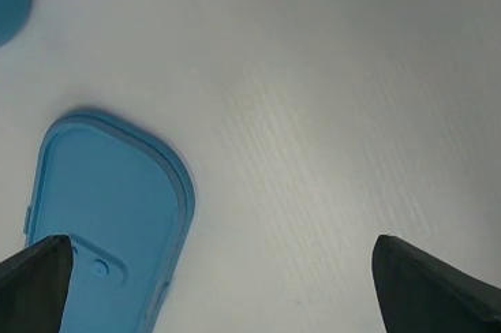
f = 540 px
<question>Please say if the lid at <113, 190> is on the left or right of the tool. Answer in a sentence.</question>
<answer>From the hand's current position, the lid at <113, 190> is to the left.</answer>
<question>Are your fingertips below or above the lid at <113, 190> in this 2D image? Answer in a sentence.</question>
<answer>In the 2D image, the fingertips are below the lid at <113, 190>.</answer>
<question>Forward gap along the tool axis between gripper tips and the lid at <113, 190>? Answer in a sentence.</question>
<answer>Projected onto the approach axis, the distance from the fingertips to the lid at <113, 190> comes to 0.111 m.</answer>
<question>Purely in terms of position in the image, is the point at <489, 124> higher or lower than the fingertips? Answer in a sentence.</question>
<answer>In the image, the point at <489, 124> appears higher than the fingertips.</answer>
